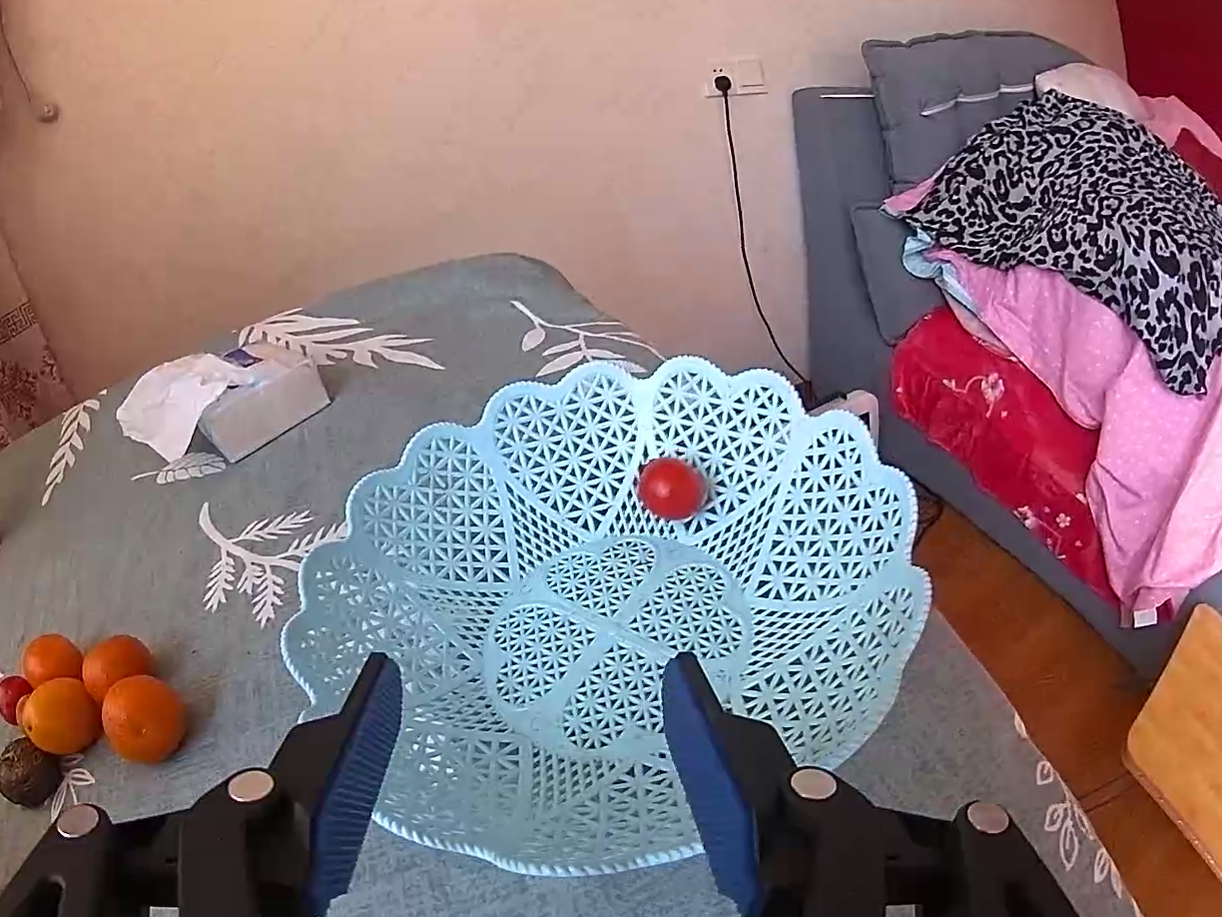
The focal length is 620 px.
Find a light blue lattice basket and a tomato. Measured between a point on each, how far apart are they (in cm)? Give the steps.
Light blue lattice basket: pixel (502, 564), depth ≈ 26.9 cm
Tomato: pixel (669, 483), depth ≈ 24.9 cm
Difference across the image ≈ 7.7 cm
Depth difference = 26.9 − 24.9 = 2.0 cm
Total distance = √(difference across the image² + depth difference²) = √(7.7² + 2.0²) = 8.0 cm
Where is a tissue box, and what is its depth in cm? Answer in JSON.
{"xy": [286, 393], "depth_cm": 41.8}
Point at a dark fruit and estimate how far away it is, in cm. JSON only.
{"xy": [25, 758], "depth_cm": 20.8}
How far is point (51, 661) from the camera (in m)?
0.252
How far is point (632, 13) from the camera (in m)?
0.942
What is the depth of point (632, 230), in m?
1.220
